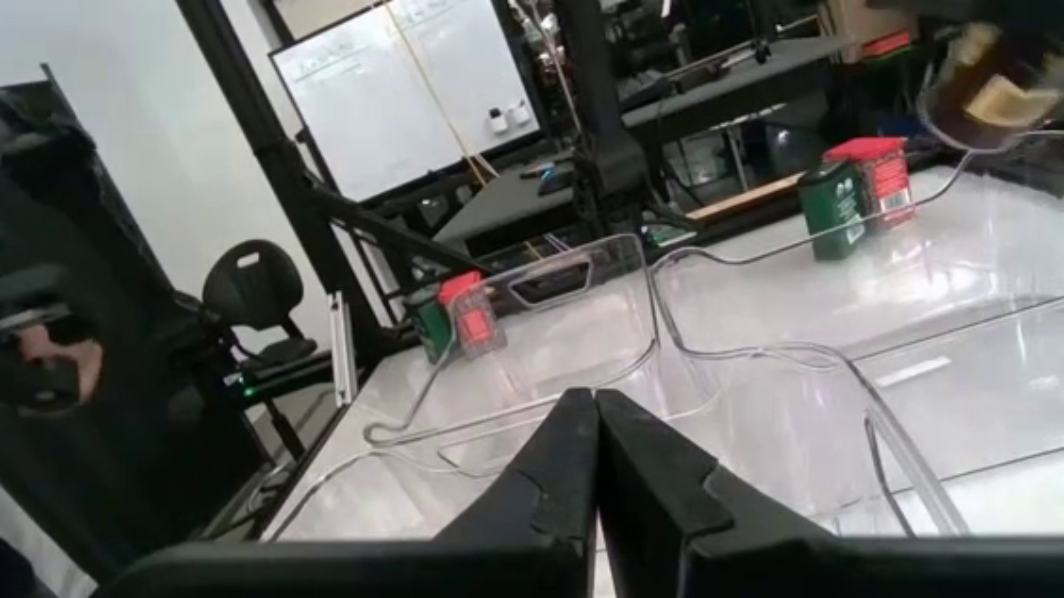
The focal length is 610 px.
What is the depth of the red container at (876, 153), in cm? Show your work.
True span ≈ 7.2 cm
Edges: (862, 137), (874, 212)
Apparent span = √((874 - 862)² + (212 - 137)²) = 76 px
Depth = focal length × true span / apparent span = 610 × 7.2 / 76 = 57.8 cm
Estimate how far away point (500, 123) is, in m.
1.557
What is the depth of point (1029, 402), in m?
0.315
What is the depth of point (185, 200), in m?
2.269
